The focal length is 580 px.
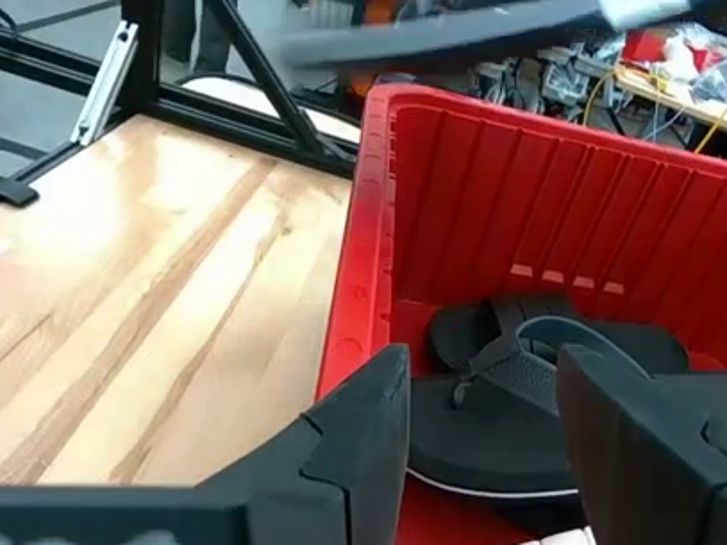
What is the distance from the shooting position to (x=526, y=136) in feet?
1.586

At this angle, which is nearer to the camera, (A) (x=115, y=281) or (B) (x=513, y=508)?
(B) (x=513, y=508)

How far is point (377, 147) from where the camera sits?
0.367 metres

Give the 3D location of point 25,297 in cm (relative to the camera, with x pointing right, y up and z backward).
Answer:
(-25.9, -1.9, -47.6)

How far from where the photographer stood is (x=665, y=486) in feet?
0.208

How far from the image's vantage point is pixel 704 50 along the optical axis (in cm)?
241.1

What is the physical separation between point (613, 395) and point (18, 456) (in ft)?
1.287

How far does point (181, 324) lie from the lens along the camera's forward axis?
49.1 centimetres

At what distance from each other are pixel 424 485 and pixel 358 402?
13.91 inches

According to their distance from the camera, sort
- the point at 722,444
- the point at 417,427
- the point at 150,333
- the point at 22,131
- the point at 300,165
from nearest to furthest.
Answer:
the point at 722,444 < the point at 417,427 < the point at 150,333 < the point at 300,165 < the point at 22,131

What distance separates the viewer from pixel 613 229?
52.1 centimetres

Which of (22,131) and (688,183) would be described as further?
(22,131)

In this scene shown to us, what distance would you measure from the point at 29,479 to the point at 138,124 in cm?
49.5

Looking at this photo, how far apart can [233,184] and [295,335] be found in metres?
0.249

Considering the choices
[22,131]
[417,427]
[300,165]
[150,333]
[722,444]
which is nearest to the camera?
[722,444]

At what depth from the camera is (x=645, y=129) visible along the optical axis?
2.516 meters

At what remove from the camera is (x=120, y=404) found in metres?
0.417

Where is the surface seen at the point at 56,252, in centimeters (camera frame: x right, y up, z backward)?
(-26.0, 1.7, -52.4)

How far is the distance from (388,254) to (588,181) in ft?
0.976

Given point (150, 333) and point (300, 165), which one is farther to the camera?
point (300, 165)

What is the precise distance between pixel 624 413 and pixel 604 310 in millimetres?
540

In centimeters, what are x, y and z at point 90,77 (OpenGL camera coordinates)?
(-33.4, 24.1, -74.9)

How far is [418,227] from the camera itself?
539mm
